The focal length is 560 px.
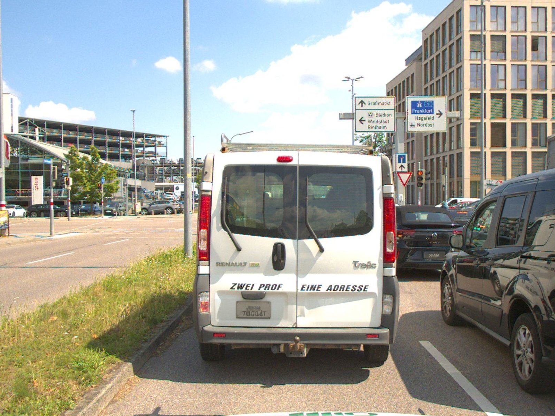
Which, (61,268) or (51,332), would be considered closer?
(51,332)

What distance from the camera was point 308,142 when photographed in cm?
495

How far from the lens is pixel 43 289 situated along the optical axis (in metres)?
10.3

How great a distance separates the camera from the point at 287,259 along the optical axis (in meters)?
4.82

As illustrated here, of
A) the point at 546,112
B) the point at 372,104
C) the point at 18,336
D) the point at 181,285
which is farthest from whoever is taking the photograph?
the point at 546,112

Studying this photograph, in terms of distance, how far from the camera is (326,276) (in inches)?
196

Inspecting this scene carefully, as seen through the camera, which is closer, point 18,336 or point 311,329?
point 311,329

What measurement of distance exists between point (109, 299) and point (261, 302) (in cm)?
387

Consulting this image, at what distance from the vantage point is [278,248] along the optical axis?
4832 mm

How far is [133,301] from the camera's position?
7.61m

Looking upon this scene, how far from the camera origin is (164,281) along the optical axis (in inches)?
350

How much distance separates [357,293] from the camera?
484 cm

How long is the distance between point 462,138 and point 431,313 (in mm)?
66405

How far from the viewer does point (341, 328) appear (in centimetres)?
487

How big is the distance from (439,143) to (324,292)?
7729cm

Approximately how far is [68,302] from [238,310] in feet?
13.0

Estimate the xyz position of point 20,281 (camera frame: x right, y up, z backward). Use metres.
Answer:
(-5.18, -1.41, -11.56)

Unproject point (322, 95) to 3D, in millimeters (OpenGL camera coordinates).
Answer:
(2257, 5441, -28207)

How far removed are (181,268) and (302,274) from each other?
594cm

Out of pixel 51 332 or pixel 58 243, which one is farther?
pixel 58 243

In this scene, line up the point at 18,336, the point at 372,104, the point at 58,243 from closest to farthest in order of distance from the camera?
1. the point at 18,336
2. the point at 58,243
3. the point at 372,104

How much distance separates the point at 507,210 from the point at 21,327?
207 inches

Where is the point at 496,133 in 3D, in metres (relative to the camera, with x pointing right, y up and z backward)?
(27.82, 8.98, -69.92)
